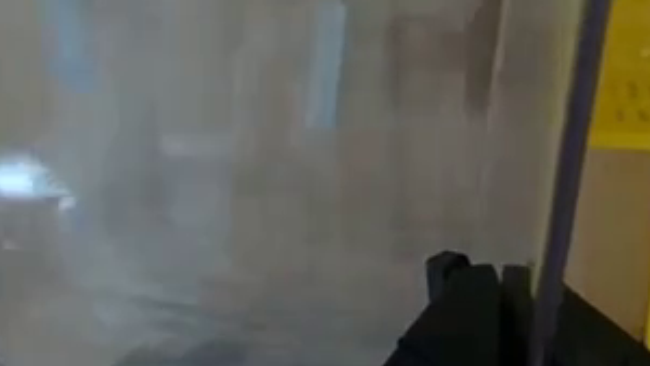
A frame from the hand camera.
[INFO] more remote of the surface at x=469, y=276 and the surface at x=345, y=258: The surface at x=345, y=258
[INFO] depth reading for the surface at x=163, y=237: 27 cm
[INFO] proximity winner the surface at x=35, y=213 vs the surface at x=440, y=202: The surface at x=440, y=202
[INFO] the surface at x=469, y=276 / the surface at x=499, y=215 distance: 14 cm
